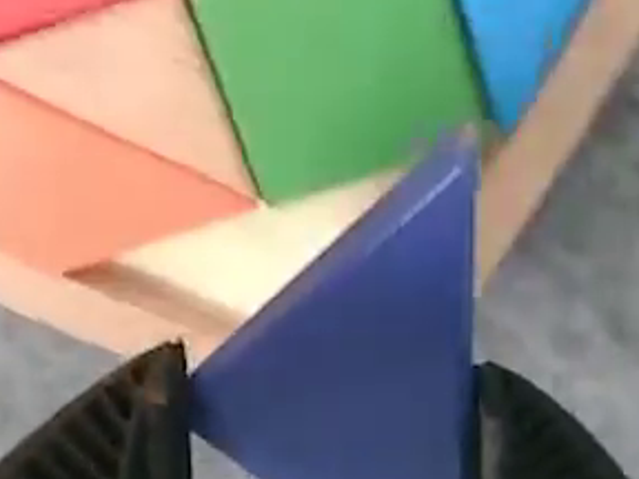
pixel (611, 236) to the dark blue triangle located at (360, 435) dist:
7.0 cm
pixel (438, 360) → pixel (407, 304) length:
0.8 cm
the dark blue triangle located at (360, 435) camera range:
12.5 cm
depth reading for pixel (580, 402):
18.6 cm
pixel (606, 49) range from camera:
15.3 cm
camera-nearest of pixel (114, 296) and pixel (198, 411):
pixel (198, 411)
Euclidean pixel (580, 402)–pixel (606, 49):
6.7 cm
